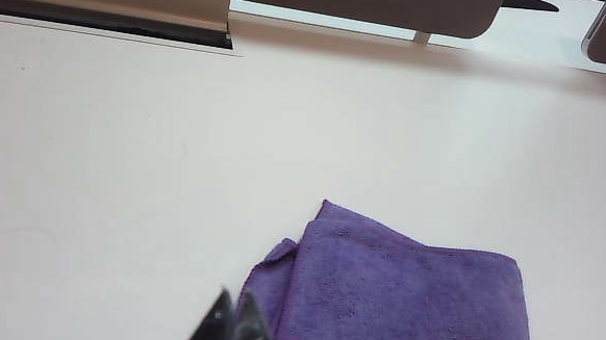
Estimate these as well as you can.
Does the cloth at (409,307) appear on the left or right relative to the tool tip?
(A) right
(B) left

A

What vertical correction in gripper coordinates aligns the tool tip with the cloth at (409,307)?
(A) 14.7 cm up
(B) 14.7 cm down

B

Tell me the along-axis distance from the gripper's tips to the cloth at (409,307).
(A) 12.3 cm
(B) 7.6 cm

A

